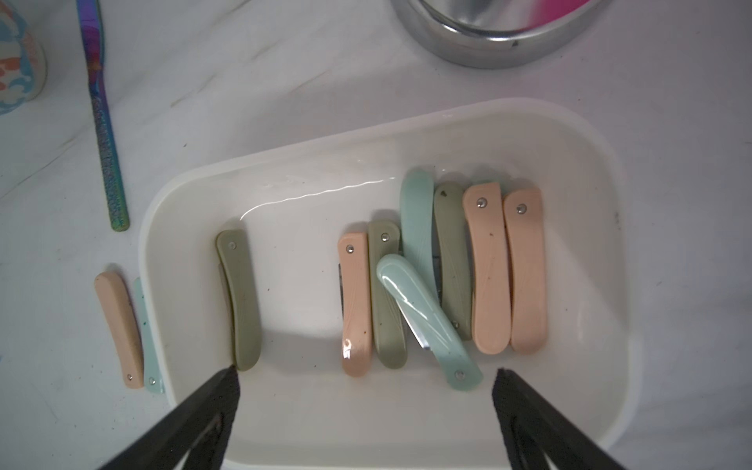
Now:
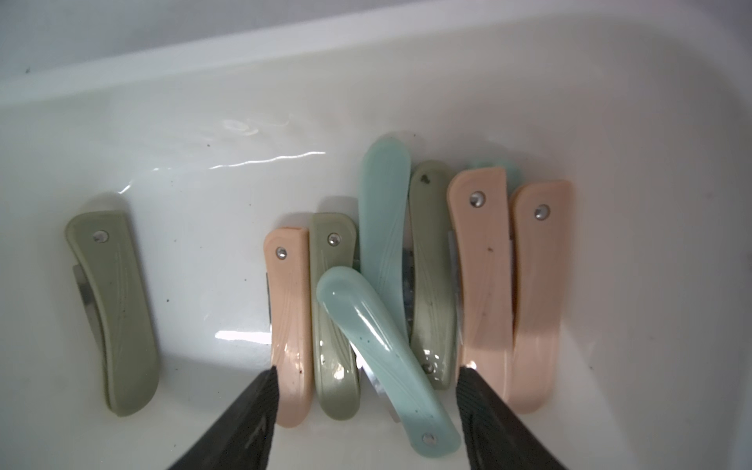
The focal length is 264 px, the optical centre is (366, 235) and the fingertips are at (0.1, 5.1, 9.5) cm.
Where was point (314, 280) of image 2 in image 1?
[372, 266]
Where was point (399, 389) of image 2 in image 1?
[436, 338]
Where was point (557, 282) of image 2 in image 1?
[538, 254]
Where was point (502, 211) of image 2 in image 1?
[498, 209]
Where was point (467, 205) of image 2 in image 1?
[475, 206]
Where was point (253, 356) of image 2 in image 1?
[327, 327]
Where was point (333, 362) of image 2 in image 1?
[388, 324]
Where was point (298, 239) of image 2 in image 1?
[361, 239]
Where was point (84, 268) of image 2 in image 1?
[224, 266]
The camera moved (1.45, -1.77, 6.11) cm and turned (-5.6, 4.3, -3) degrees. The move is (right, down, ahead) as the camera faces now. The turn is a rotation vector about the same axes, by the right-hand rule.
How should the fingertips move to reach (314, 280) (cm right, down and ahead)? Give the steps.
In image 1: (372, 266)
Lens distortion: small
With the camera's turn undone = (372, 266) rotated by (5.6, -4.3, 3) degrees = (351, 240)
Parallax in y = 240 − 280 = -40 px
Pixels from centre = 240 − 235 = 5 px
Depth = (focal length × move down − pixels from centre × move ahead) / parallax = (264 × (-1.77) − 5 × 6.11) / (-40) = (-467.28 − 30.55) / (-40) = -497.83 / (-40) = 12.4 cm
Right of the camera = (x − centre x) × depth / focal length = (314 − 366) × 12.4 / 264 = -2.4 cm
Down from the camera = (y − centre y) × depth / focal length = (280 − 235) × 12.4 / 264 = 2.1 cm
Offset = (right, down, depth) − fingertips = (-2.4, 2.1, 12.4) − (0.1, 5.1, 9.5) = (-2.5, -3.0, 2.9) cm
Would the fingertips close on that exact spot? no
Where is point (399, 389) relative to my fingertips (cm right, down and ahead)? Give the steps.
In image 1: (436, 338)
Lens distortion: small
With the camera's turn undone = (436, 338) rotated by (5.6, -4.3, 3) degrees = (409, 311)
Parallax in y = 311 − 389 = -78 px
Pixels from centre = 311 − 235 = 76 px
Depth = (focal length × move down − pixels from centre × move ahead) / parallax = (264 × (-1.77) − 76 × 6.11) / (-78) = (-467.28 − 464.36) / (-78) = -931.64 / (-78) = 11.9 cm
Right of the camera ≈ 1.5 cm
Down from the camera ≈ 6.5 cm
Offset = (right, down, depth) − fingertips = (1.5, 6.5, 11.9) − (0.1, 5.1, 9.5) = (1.4, 1.4, 2.4) cm
Would the fingertips close on that exact spot? no
